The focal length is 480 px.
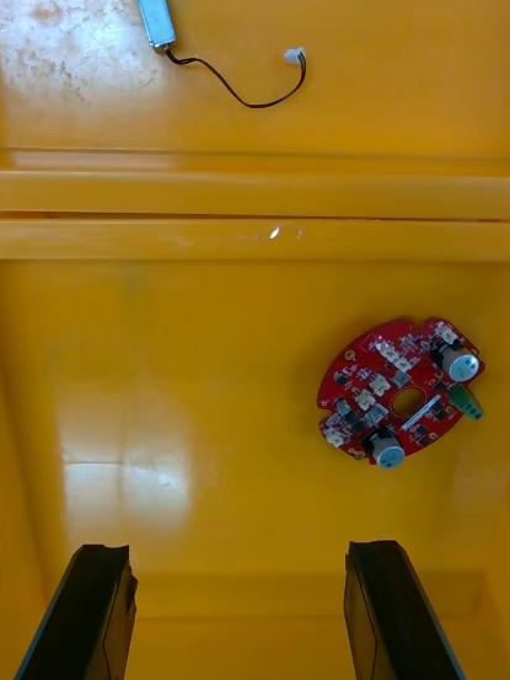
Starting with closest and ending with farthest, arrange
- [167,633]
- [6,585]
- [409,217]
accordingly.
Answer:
1. [409,217]
2. [6,585]
3. [167,633]

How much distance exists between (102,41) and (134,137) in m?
0.04

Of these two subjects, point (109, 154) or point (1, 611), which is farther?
point (1, 611)

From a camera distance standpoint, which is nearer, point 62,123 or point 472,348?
point 62,123

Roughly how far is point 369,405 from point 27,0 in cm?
24.5

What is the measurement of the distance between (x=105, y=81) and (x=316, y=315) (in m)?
0.15

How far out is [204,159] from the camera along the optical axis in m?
0.22

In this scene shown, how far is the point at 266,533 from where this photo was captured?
311mm

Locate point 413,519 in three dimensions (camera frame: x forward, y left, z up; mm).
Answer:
(312, -101, -115)

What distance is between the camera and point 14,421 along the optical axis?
27.4 cm

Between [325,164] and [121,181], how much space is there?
0.10 metres

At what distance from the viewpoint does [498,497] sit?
30.8cm

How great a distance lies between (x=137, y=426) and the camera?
0.910 feet

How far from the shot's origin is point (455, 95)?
0.22m

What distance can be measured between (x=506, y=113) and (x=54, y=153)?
212 millimetres

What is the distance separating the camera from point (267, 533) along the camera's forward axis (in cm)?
31.1

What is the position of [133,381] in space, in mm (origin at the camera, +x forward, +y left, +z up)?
(267, 67, -23)

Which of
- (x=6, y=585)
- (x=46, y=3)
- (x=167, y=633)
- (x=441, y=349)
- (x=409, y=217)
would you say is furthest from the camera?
(x=167, y=633)

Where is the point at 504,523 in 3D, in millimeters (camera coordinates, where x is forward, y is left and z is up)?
(309, -158, -116)

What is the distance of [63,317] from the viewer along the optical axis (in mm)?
251

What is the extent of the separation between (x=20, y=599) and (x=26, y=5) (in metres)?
0.32

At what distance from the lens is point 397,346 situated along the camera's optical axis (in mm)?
251

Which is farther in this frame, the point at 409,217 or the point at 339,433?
the point at 339,433
